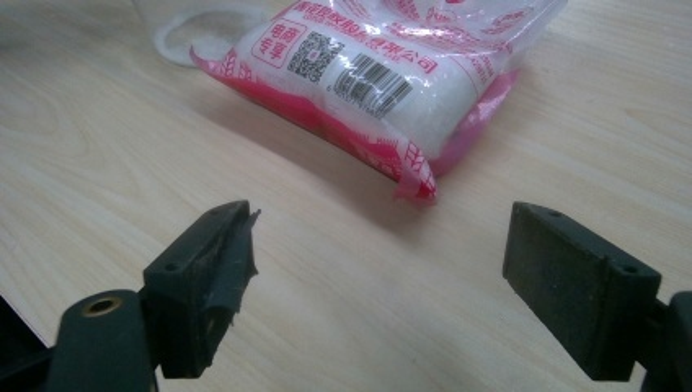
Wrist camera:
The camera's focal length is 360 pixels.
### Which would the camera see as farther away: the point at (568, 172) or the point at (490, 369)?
The point at (568, 172).

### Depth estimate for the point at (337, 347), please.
12.8 centimetres.

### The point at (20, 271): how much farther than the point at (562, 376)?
3.0 centimetres.

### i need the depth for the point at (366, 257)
14.8 centimetres.

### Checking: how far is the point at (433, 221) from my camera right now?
15.7 centimetres.

